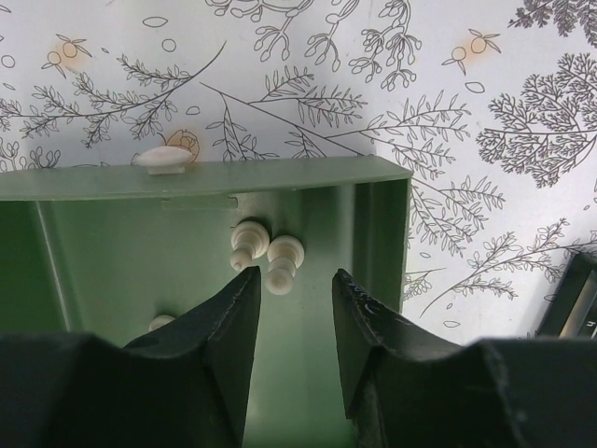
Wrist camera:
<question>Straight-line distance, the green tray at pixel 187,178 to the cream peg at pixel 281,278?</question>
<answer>5.6 cm</answer>
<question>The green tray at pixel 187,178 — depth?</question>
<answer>13.5 cm</answer>
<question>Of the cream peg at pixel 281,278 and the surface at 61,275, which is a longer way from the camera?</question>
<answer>the surface at 61,275</answer>
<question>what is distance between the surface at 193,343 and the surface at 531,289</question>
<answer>19.1 cm</answer>
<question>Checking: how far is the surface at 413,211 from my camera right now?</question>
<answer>18.5 cm</answer>
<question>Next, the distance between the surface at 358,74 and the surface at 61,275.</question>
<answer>19.3 cm</answer>
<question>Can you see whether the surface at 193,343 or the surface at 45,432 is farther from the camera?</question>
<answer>the surface at 193,343</answer>
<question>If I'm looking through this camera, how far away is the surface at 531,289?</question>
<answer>19.4 cm</answer>
